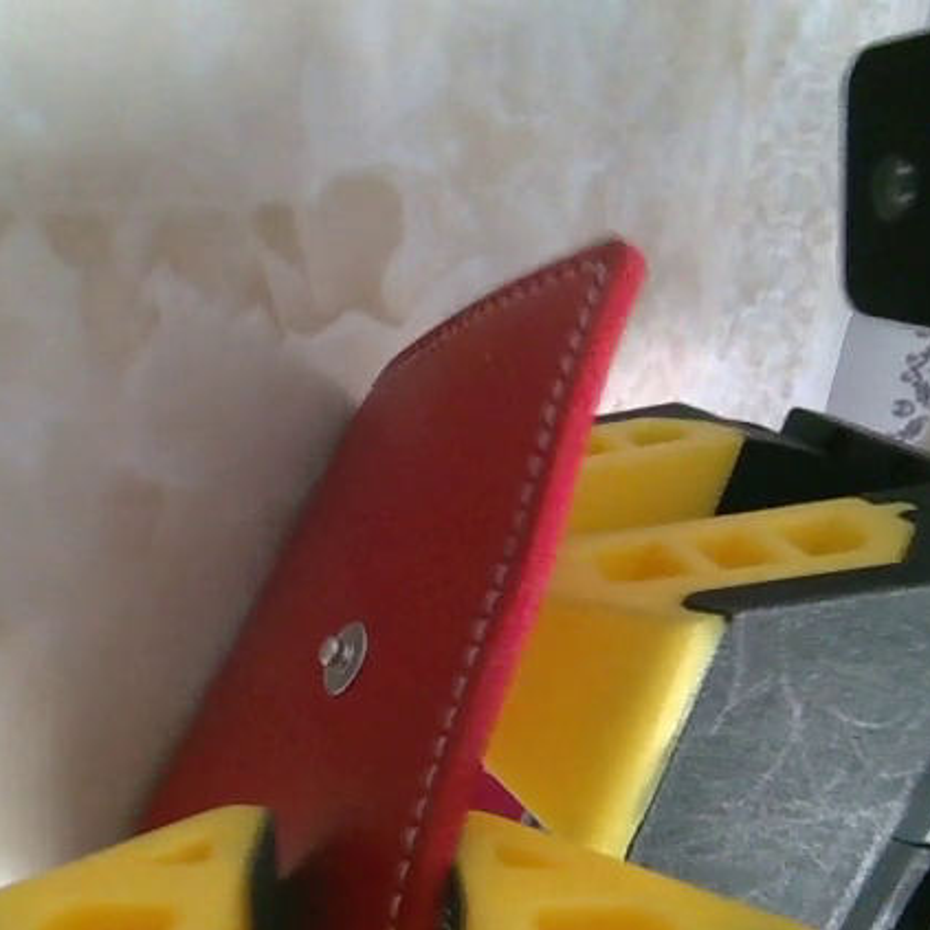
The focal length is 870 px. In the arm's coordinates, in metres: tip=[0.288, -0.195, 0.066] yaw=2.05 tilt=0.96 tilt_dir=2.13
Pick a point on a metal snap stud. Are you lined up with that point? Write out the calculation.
Metal snap stud: pixel (346, 654)
Going straight down, the gripper lands at: (314, 829)
Gap right in the picture ≈ 0.017 m
Gap up in the picture ≈ 0.013 m
Picture right, in the arm's axes = (cos(yaw), sin(yaw)) = (cos(2.05), sin(2.05)) = (-0.461, 0.887)
Picture up, in the arm's axes = (-sin(yaw), cos(yaw)) = (-0.887, -0.461)
Move = gap right × picture right + gap up × picture up = 0.017 × (-0.461, 0.887) + 0.013 × (-0.887, -0.461) = (-0.019, 0.009) m
Goal = tip + move = (0.288, -0.195) + (-0.019, 0.009) = (0.269, -0.186) m
Distance to move = √((-0.019)² + 0.009²) = 0.021 m
Lined up (within 0.02 m)? 0.021 ≥ 0.02, so no
